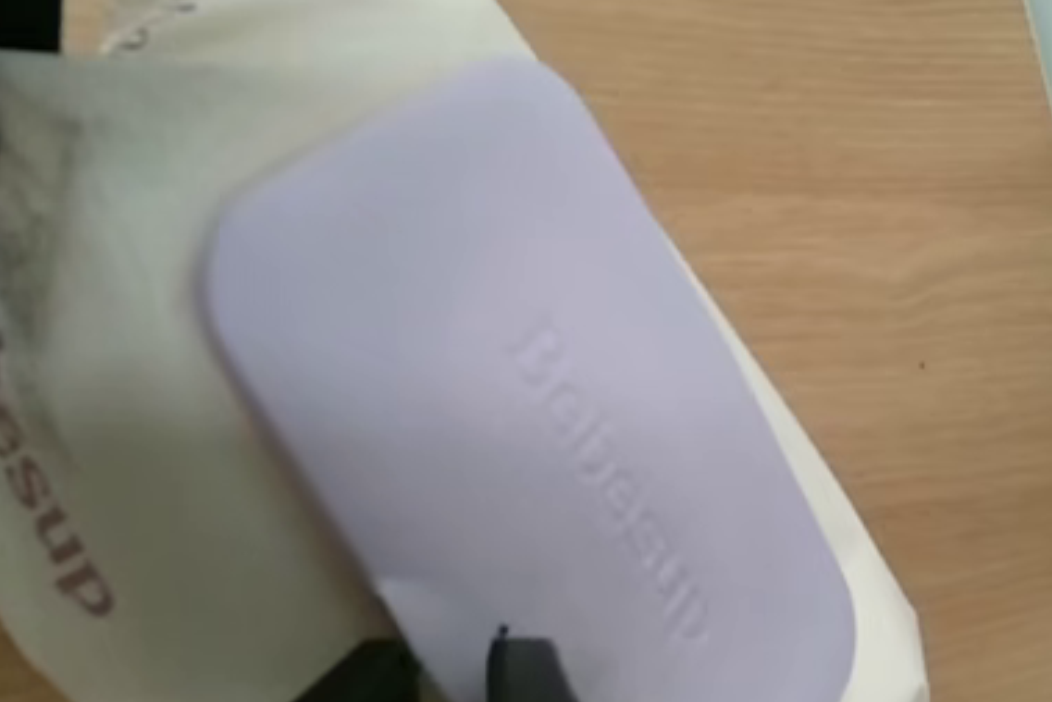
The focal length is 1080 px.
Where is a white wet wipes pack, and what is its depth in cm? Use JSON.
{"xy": [34, 317], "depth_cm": 10.5}
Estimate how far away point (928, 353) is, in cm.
29.6
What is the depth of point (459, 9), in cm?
12.7
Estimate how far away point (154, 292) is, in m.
0.102
